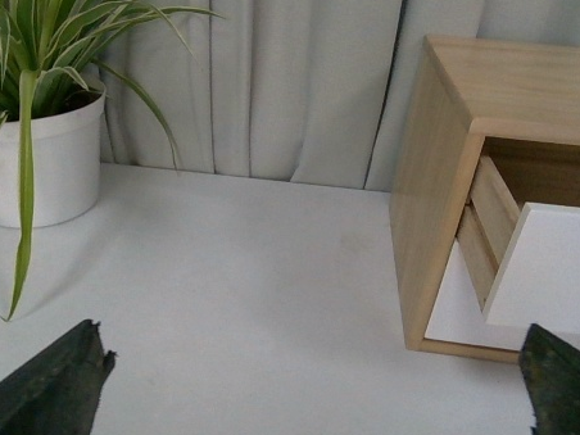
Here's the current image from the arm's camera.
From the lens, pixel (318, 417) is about 39 cm away.
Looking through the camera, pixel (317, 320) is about 49 cm away.
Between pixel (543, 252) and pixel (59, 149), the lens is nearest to pixel (543, 252).
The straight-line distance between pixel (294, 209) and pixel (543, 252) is 40 cm.
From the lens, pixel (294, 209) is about 66 cm away.
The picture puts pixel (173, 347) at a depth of 44 cm.
